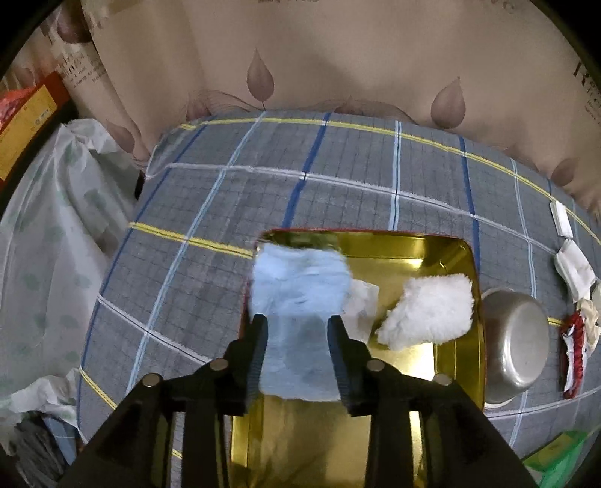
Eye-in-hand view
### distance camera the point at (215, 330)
19.3 centimeters

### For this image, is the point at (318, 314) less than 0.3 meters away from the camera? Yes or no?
yes

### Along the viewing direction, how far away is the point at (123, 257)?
23.8 centimeters

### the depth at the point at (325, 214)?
22.8 centimeters

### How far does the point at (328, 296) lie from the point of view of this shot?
15.1 centimeters

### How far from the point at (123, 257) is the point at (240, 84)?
31.5 centimeters

